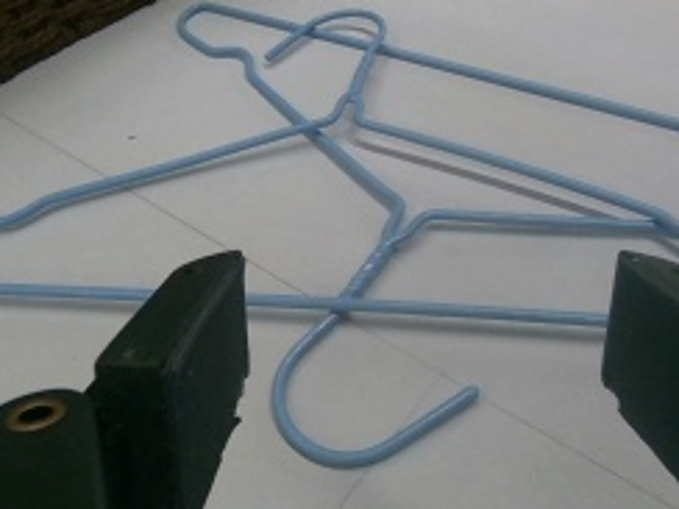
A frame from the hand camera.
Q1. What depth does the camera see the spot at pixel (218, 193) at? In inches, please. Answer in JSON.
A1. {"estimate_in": 10.1}

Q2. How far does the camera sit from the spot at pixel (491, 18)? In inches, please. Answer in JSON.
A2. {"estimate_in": 12.9}

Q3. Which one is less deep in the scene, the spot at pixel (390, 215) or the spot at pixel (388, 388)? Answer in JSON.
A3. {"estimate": "spot at pixel (388, 388)"}

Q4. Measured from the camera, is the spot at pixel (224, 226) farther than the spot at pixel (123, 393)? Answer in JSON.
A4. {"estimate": true}

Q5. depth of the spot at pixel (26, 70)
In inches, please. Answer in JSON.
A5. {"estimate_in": 13.4}

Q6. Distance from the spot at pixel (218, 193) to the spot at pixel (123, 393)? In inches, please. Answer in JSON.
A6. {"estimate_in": 7.7}

